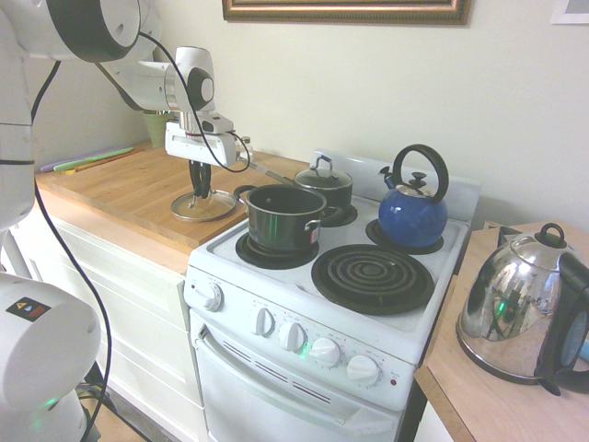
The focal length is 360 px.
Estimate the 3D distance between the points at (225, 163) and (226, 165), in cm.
0.7
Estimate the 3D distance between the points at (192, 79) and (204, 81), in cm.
3.3
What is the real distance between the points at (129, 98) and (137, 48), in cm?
23.7
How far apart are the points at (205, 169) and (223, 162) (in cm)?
7.1
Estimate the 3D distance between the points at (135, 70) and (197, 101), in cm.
12.8
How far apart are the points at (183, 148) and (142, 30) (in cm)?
41.3
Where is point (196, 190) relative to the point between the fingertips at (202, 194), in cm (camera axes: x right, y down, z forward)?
-1.1, -1.1, -1.2
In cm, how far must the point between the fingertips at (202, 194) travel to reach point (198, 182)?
3.3
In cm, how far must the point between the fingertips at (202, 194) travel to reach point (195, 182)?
3.7
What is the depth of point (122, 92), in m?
0.715
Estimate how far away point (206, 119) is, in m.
0.823
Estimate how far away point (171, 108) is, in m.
0.742
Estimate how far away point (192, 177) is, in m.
0.924
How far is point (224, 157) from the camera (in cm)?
84.0
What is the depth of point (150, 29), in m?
0.508
